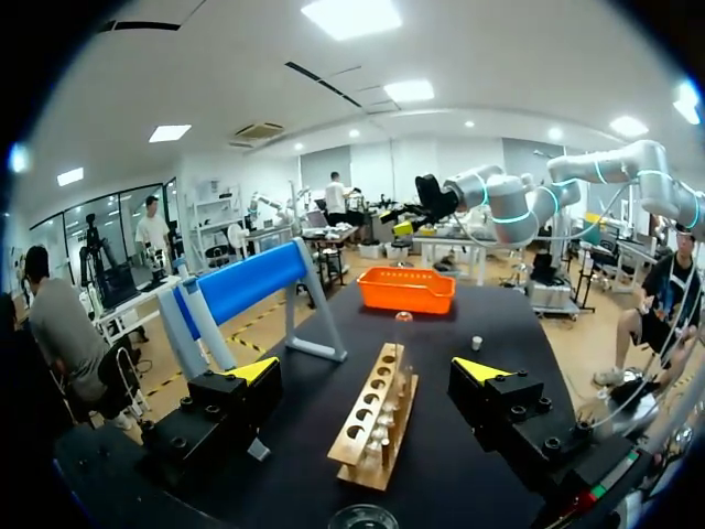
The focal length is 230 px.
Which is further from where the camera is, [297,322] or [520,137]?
[520,137]

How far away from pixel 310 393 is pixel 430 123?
472.3 cm

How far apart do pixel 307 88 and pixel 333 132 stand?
80.35 inches

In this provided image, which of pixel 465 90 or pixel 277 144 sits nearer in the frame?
pixel 465 90

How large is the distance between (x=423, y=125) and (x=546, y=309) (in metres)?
3.912

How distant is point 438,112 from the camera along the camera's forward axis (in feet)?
9.926

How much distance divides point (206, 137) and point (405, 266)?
4.038 m

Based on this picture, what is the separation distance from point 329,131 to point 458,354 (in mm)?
4743

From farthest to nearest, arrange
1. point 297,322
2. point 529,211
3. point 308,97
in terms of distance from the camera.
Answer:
point 308,97 → point 297,322 → point 529,211

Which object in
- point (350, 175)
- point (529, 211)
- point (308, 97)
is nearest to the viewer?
point (529, 211)

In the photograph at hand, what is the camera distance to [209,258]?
8.347 ft

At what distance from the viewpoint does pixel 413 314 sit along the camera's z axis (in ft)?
2.213

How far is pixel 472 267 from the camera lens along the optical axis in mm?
2888

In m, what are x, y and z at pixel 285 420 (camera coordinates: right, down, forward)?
(-0.137, 0.253, 0.337)

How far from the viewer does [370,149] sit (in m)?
5.120

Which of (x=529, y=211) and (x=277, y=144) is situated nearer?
(x=529, y=211)

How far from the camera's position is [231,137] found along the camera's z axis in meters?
3.181

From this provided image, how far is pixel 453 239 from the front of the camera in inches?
69.30

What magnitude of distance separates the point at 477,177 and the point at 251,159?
217.85 inches

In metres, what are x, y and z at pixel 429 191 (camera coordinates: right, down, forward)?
(0.148, -0.194, 0.498)

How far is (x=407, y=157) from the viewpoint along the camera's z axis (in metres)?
4.883

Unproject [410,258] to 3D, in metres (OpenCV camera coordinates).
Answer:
(0.778, -0.294, 3.908)

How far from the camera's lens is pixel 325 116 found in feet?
10.765
